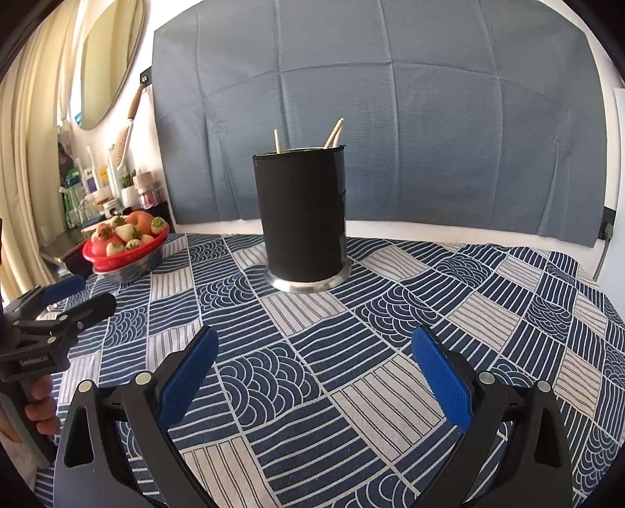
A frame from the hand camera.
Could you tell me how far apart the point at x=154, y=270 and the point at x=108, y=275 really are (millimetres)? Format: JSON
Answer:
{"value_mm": 89}
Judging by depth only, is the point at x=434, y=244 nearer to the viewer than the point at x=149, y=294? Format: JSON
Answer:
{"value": false}
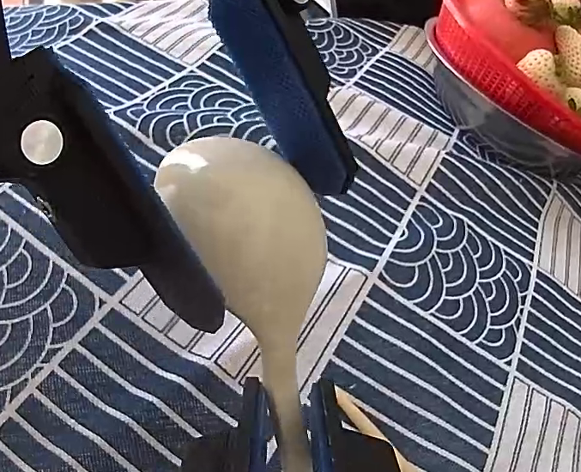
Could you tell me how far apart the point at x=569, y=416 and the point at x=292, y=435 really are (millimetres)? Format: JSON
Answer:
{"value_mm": 150}
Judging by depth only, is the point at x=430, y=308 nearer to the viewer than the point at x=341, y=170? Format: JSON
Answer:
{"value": false}
